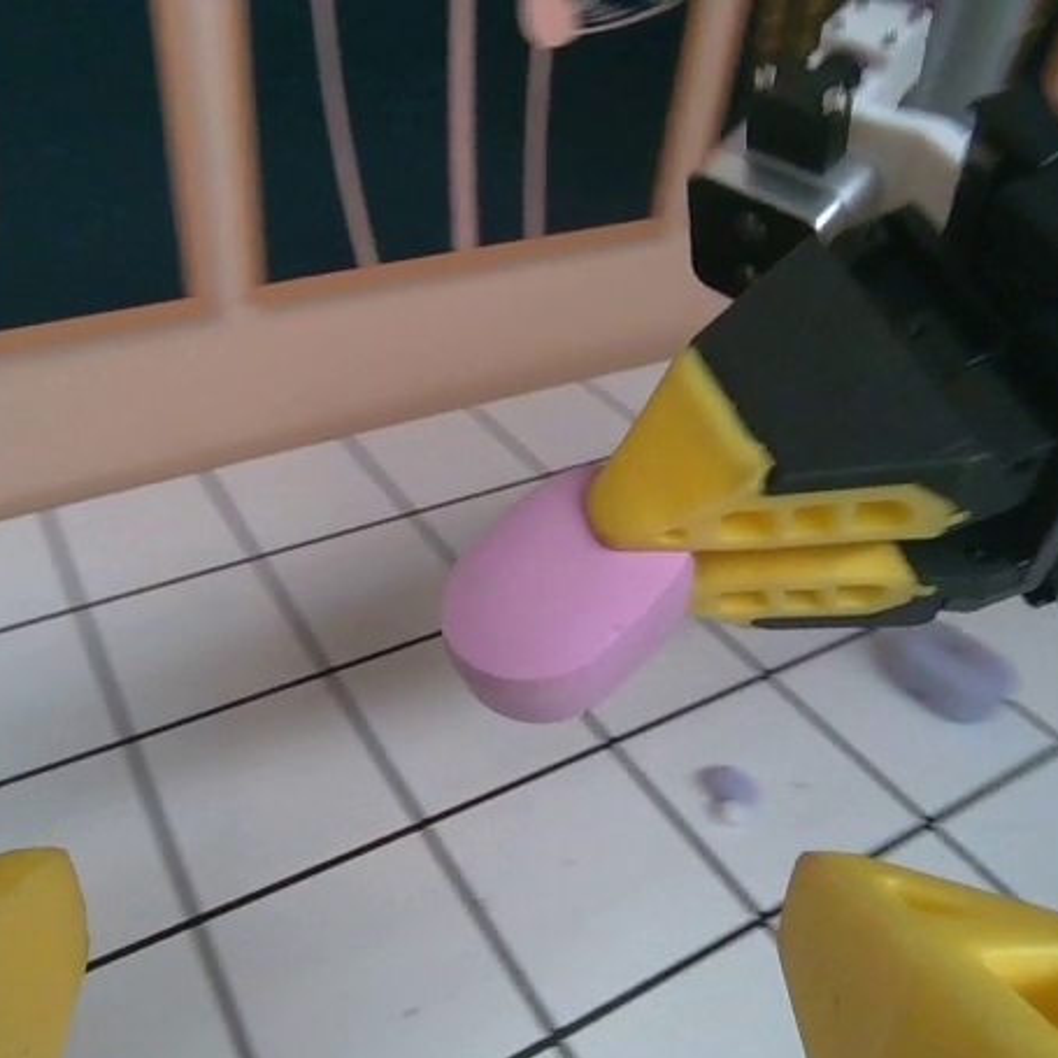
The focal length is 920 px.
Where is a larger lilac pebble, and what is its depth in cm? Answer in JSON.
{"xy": [938, 663], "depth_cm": 44.3}
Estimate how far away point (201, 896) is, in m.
0.363
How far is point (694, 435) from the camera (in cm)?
17.4
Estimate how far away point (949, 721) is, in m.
0.447
